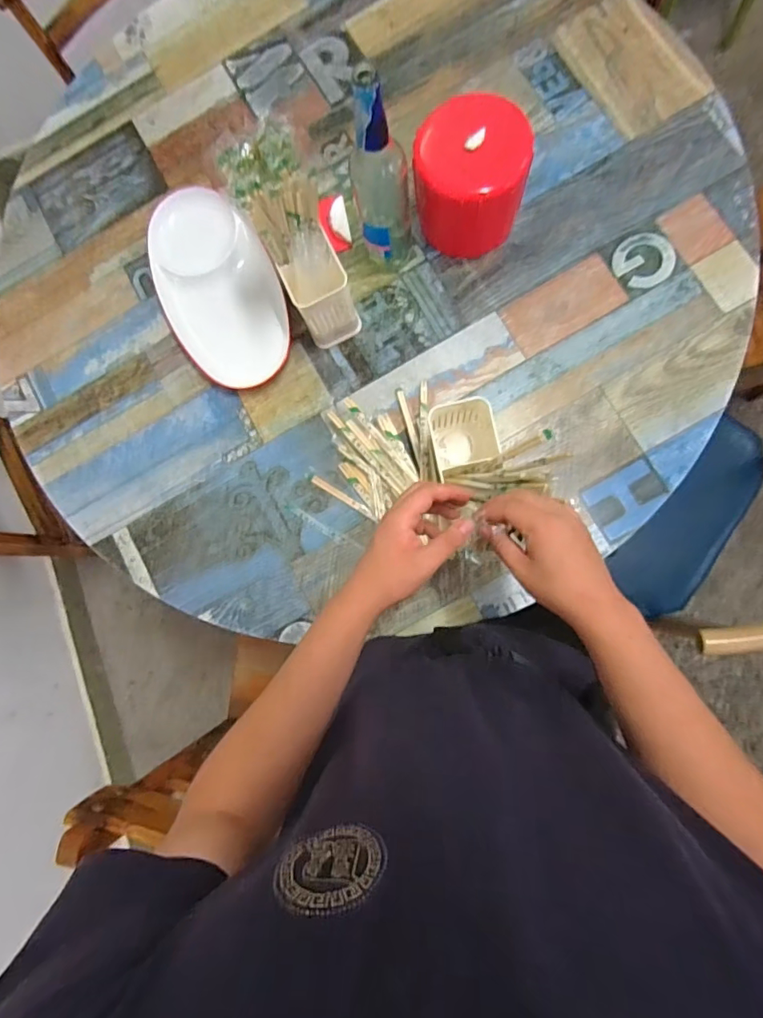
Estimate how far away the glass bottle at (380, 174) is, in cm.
61.5
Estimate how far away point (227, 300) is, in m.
0.738
